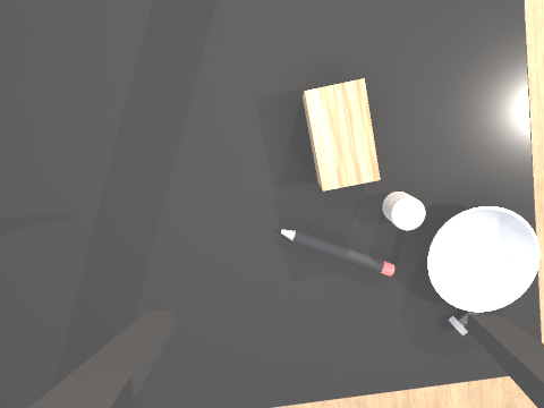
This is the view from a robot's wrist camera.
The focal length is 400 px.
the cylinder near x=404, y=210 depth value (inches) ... 13.4
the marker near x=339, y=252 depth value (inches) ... 14.7
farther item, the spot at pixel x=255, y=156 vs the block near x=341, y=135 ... spot at pixel x=255, y=156
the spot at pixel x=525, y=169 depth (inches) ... 14.4
